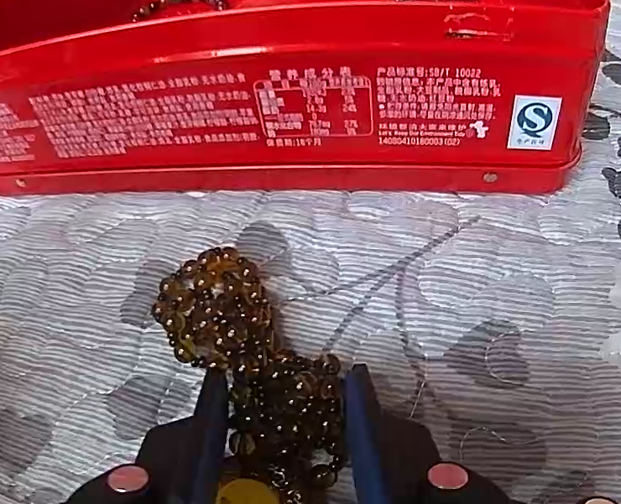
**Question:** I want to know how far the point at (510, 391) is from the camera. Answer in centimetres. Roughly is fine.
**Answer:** It's roughly 12 centimetres from the lens.

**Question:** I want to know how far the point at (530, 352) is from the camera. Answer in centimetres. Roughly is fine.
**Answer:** It's roughly 13 centimetres from the lens.

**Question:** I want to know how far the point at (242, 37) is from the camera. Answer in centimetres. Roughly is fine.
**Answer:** It's roughly 13 centimetres from the lens.

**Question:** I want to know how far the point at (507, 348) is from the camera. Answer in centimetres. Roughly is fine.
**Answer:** It's roughly 13 centimetres from the lens.

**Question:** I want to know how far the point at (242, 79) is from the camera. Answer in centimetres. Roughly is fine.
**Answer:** It's roughly 14 centimetres from the lens.

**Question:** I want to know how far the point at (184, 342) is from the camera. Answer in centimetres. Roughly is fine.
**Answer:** It's roughly 13 centimetres from the lens.

